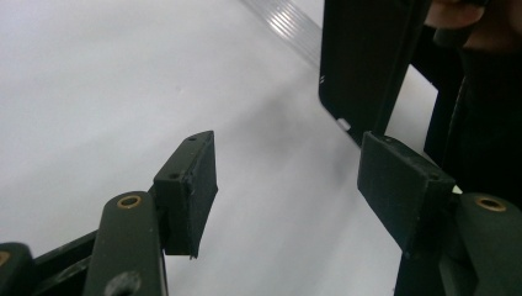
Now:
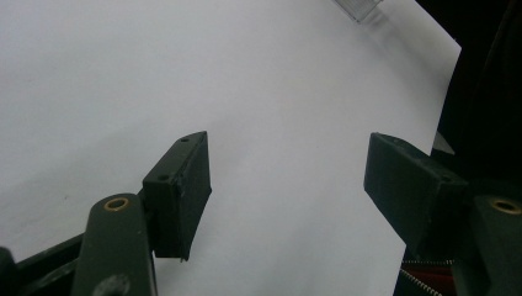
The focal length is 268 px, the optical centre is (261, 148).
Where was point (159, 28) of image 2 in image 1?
[110, 129]
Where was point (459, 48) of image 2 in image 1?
[436, 91]
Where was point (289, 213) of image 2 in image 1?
out of view
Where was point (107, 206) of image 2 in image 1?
on the gripper
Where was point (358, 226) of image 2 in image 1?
out of view
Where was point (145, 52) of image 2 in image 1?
[93, 161]
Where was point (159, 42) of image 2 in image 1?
[109, 145]
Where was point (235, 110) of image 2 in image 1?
hidden
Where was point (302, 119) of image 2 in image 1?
[268, 209]
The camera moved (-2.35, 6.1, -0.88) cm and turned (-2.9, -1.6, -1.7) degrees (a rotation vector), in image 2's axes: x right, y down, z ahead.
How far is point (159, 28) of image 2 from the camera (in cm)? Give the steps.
Same point in image 1: (110, 129)
Lens distortion: small
Corrected for the turn = (110, 129) rotated by (2.9, 1.6, 1.7) degrees = (120, 111)
Disparity in y = 111 - 28 = 83 px
Pixels from centre = 111 - 148 = -37 px
Depth = (focal length * move down - pixels from centre * move ahead) / disparity = (268 * 6.1 - (-37) * (-0.88)) / 83 = (1634.8 - 32.56) / 83 = 1602.24 / 83 = 19.3 cm
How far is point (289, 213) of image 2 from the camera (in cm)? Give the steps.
Same point in image 1: out of view, so can't triangulate
Estimated depth ~ 17.6 cm
